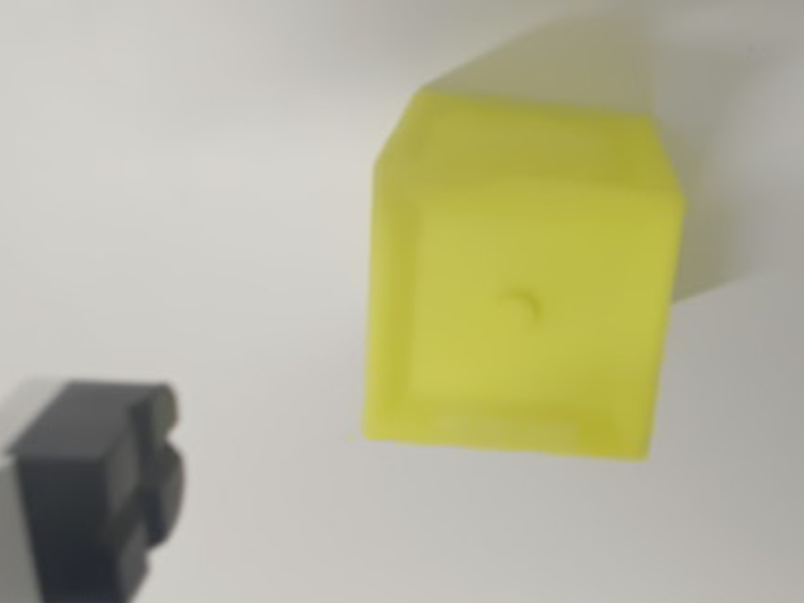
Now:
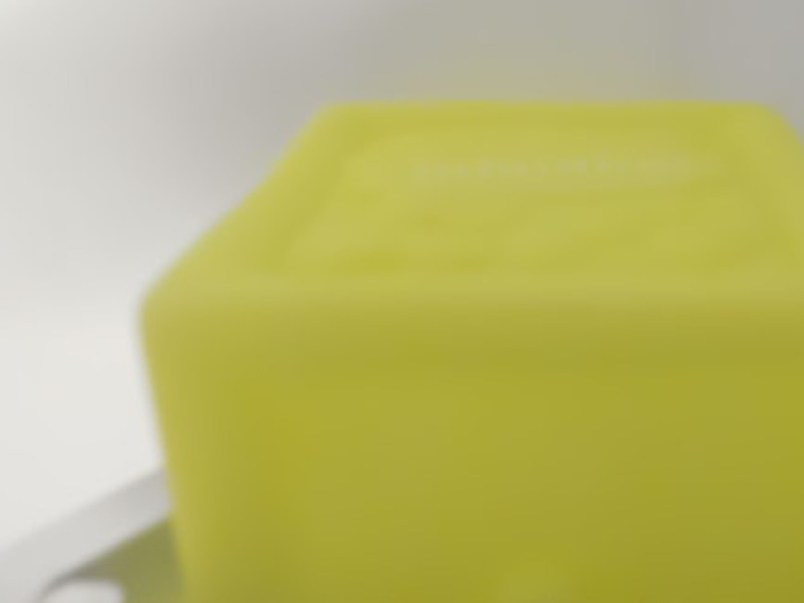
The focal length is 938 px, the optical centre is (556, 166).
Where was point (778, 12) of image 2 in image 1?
[679, 86]
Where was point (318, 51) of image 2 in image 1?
[382, 79]
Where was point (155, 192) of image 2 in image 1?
[263, 158]
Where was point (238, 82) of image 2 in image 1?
[328, 93]
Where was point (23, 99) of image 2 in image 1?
[184, 89]
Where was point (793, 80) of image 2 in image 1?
[685, 129]
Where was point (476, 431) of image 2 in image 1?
[476, 311]
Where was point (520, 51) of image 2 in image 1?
[513, 92]
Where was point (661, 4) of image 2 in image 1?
[606, 73]
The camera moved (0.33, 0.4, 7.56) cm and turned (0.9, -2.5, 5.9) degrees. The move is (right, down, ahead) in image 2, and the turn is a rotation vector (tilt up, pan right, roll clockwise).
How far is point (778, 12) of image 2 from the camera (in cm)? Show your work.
In image 1: (679, 86)
Lens distortion: small
Without the rotation = (679, 86) rotated by (-0.9, 2.5, -5.9) degrees = (712, 86)
Disparity in y = 86 - 12 = 74 px
Pixels from centre = 86 - 166 = -80 px
Depth = (focal length * move down - pixels from centre * move ahead) / disparity = (938 * 0.4 - (-80) * 7.56) / 74 = (375.2 - (-604.8)) / 74 = 980 / 74 = 13.2 cm
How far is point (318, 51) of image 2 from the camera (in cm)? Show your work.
In image 1: (382, 79)
Lens distortion: small
Without the rotation = (382, 79) rotated by (-0.9, 2.5, -5.9) degrees = (417, 110)
Disparity in x = 417 - 318 = 99 px
Pixels from centre = 417 - 556 = -139 px
Depth = (focal length * move right - pixels from centre * move ahead) / disparity = (938 * 0.33 - (-139) * 7.56) / 99 = (309.54 - (-1050.84)) / 99 = 1360.38 / 99 = 13.7 cm
